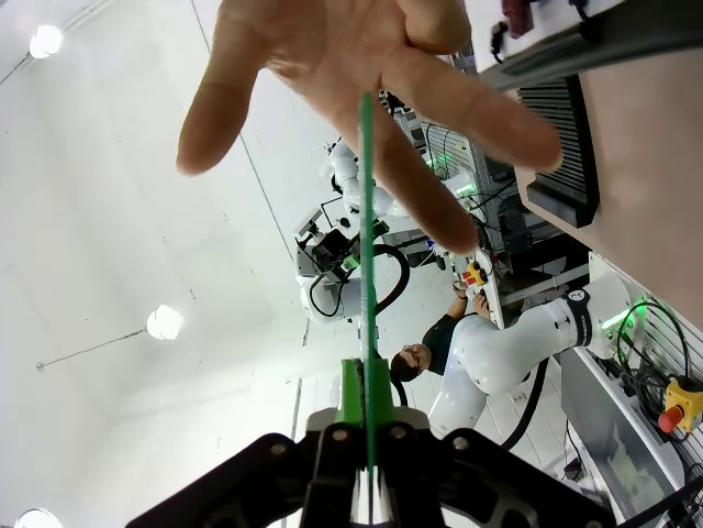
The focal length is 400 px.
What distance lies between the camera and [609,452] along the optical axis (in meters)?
0.820

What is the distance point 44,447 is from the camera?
297.9 cm

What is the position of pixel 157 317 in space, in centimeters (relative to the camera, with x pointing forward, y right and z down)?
(324.2, -176.1, 41.3)

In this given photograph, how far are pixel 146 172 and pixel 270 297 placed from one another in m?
2.339

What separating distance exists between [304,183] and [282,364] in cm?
216.0

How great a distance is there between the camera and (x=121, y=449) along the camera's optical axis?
3626 mm

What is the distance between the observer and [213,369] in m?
4.740

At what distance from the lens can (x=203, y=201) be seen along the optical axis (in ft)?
15.060

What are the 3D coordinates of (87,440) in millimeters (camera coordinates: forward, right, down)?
(3620, -3155, 2005)

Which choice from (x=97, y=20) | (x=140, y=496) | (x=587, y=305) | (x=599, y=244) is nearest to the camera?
(x=599, y=244)

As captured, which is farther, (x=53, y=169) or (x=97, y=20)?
(x=53, y=169)

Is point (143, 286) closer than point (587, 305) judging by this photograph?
No

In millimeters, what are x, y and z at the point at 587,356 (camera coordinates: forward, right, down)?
(897, 617, 225)

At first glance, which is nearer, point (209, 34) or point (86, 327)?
point (209, 34)

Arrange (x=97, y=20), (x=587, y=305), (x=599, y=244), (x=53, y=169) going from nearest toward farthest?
(x=599, y=244)
(x=587, y=305)
(x=97, y=20)
(x=53, y=169)

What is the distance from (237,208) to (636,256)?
4.651 m

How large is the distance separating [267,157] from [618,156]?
436.6cm

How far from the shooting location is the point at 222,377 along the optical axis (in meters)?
4.537

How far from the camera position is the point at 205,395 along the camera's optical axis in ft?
14.076

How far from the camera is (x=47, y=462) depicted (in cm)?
293.0

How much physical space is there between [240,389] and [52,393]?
2.307 metres

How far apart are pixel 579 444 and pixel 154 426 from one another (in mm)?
4339

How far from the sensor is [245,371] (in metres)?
4.574
